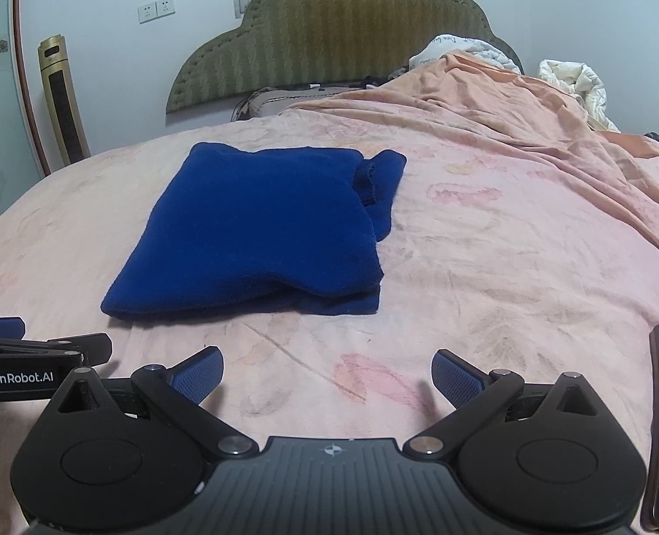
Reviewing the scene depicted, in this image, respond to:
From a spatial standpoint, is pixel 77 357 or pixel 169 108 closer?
pixel 77 357

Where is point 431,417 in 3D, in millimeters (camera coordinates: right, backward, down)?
(51, -145, 75)

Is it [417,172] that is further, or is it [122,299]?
[417,172]

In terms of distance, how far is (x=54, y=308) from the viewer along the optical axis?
8.97 inches

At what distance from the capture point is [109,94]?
1.12m

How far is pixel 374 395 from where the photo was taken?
16.0 centimetres

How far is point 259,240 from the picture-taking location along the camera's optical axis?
22.6 centimetres

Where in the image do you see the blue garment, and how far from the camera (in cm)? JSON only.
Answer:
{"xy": [266, 230], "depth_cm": 23.4}

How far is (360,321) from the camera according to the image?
202 mm

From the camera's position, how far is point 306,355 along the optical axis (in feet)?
0.61

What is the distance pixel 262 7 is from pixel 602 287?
1.60m

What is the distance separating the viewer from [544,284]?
0.20 meters

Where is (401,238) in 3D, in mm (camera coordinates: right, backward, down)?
(61, -271, -25)

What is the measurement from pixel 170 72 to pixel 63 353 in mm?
1552

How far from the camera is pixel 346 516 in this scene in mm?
39

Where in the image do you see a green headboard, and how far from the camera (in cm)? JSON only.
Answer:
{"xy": [336, 38], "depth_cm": 129.6}

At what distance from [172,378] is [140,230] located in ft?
0.99

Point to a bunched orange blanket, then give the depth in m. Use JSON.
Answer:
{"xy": [532, 125], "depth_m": 0.502}

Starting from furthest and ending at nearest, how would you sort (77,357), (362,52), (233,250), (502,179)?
(362,52) > (502,179) > (233,250) > (77,357)

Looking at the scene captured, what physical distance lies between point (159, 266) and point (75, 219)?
1.024 feet
